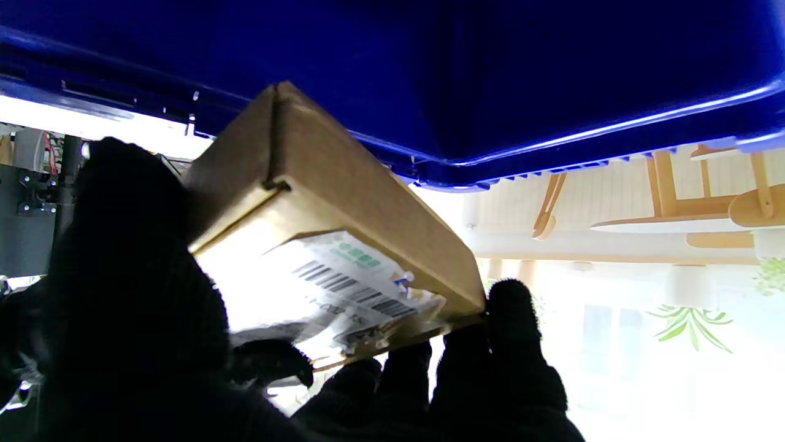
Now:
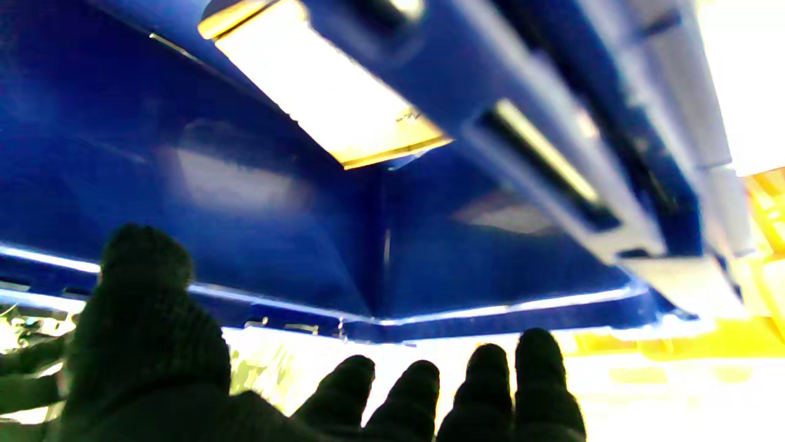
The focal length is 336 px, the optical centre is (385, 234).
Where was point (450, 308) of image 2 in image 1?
[533, 138]
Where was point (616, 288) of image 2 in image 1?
[755, 84]
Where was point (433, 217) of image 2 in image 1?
[520, 37]
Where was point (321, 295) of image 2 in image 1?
[395, 131]
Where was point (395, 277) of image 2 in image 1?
[470, 115]
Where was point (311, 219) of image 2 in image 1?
[381, 47]
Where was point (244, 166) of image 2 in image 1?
out of view
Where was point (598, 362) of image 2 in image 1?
[675, 227]
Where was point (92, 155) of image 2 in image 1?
out of view
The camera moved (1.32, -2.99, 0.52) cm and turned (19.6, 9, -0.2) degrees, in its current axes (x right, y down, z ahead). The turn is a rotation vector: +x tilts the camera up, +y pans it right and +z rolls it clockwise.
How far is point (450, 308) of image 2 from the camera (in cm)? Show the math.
Match in image 1: (533, 138)
Lens distortion: small
With the camera's turn undone = (533, 138) rotated by (-19.6, -9, 0.2) degrees = (469, 258)
Parallax in y = 258 - 308 = -50 px
Pixels from centre = 258 - 234 = 24 px
Depth = (focal length * move down - pixels from centre * move ahead) / parallax = (336 * (-2.99) - 24 * 0.52) / (-50) = (-1004.64 - 12.48) / (-50) = -1017.12 / (-50) = 20.3 cm
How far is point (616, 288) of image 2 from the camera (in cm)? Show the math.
Match in image 1: (755, 84)
Lens distortion: too large to triangulate
Estimated depth ~ 14.1 cm
